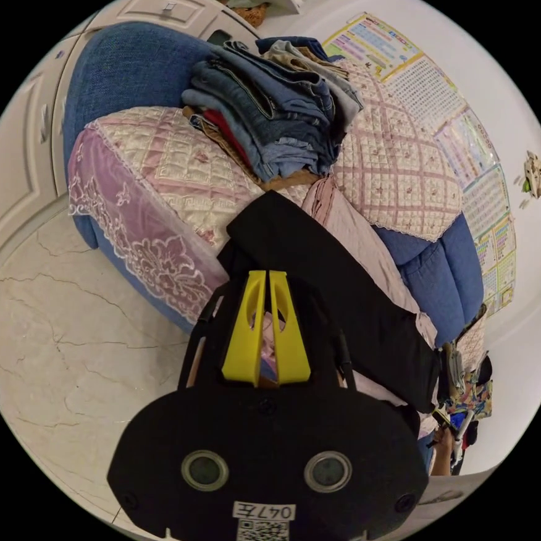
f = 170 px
Out of the spot at (390, 202) and the spot at (146, 142), closest to the camera is the spot at (146, 142).
In camera coordinates, the spot at (196, 192) has a depth of 66.9 cm.
Checking the spot at (154, 334) against the spot at (235, 124), the farther from the camera turns out to be the spot at (154, 334).
